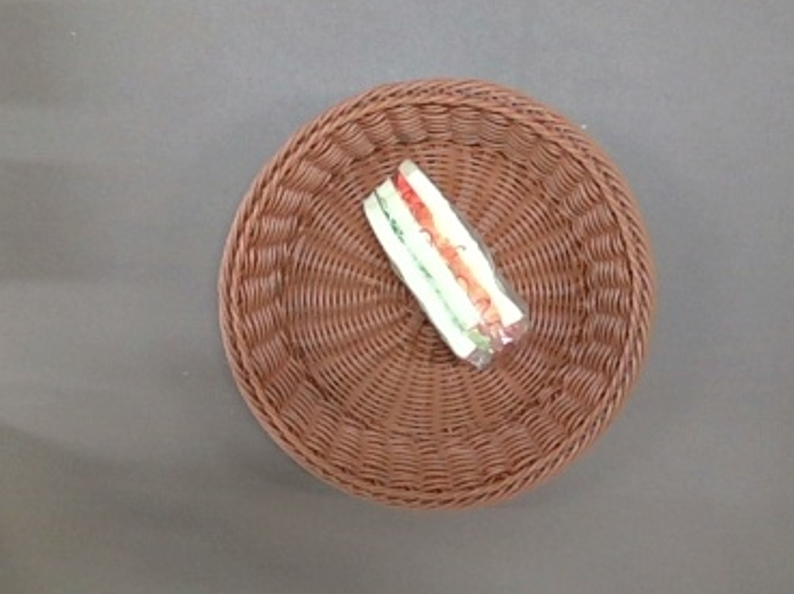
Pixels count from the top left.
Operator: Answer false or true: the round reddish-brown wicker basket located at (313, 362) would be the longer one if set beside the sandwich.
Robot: true
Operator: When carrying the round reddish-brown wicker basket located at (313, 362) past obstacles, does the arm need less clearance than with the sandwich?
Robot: no
